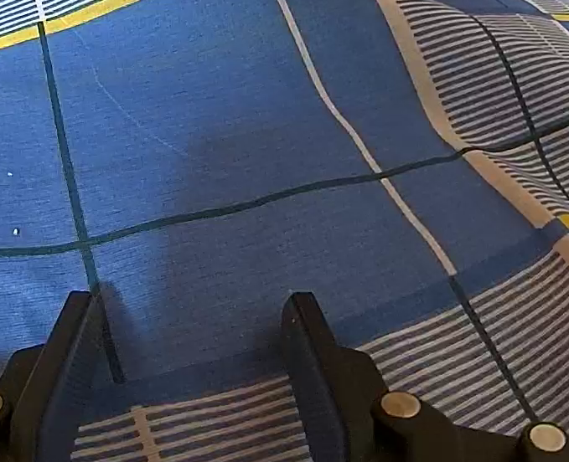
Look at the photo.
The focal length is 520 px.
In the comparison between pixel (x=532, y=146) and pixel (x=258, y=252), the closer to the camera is pixel (x=258, y=252).
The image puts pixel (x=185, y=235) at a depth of 14.0 cm.
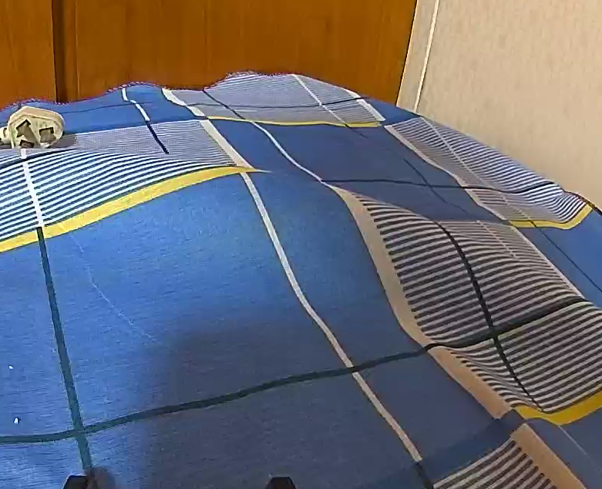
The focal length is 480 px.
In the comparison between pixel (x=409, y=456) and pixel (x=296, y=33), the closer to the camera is pixel (x=409, y=456).
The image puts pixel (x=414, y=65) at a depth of 56.1 cm.
